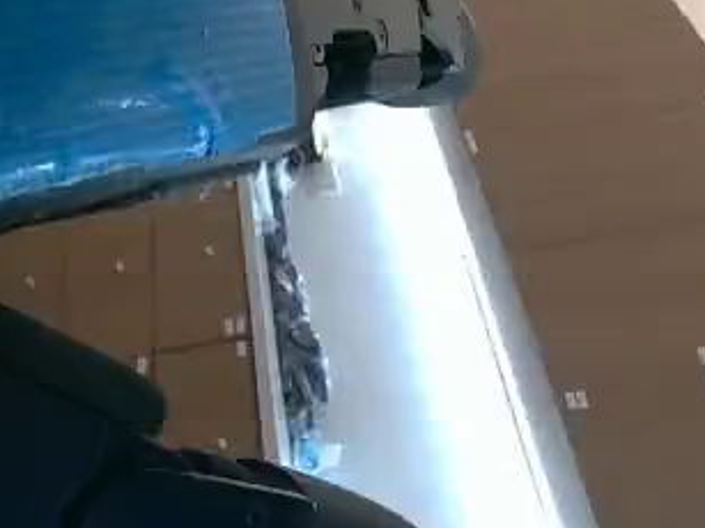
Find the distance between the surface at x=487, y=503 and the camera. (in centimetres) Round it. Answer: 251
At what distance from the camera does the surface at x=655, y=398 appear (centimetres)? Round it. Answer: 254
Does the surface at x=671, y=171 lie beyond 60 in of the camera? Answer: yes
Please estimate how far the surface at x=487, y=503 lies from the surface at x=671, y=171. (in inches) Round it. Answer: 52
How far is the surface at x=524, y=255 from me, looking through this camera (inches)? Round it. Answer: 116
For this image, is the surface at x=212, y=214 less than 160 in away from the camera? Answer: yes
